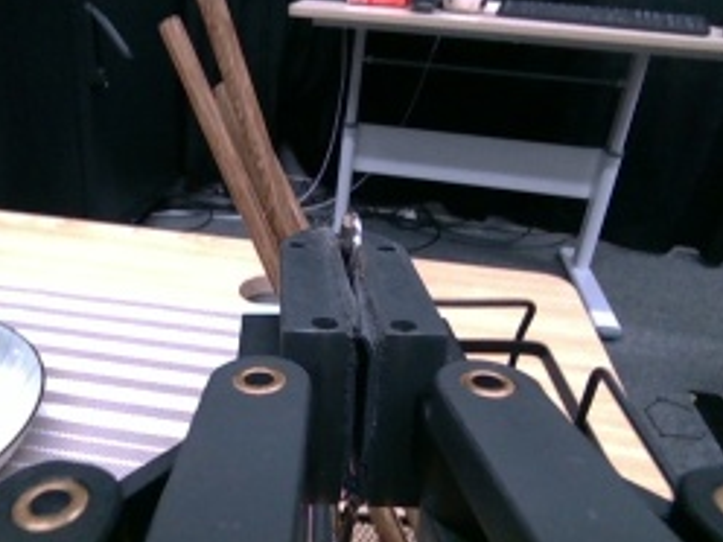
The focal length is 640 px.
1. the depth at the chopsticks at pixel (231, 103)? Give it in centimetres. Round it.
Roughly 19 cm
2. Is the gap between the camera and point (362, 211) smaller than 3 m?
Yes
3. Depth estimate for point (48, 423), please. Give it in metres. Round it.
Roughly 0.35 m
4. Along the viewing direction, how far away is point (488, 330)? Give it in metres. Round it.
Roughly 0.49 m
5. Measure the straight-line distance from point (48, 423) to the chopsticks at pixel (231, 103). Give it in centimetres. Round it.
Roughly 25 cm
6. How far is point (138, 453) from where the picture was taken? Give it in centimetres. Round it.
Roughly 34 cm
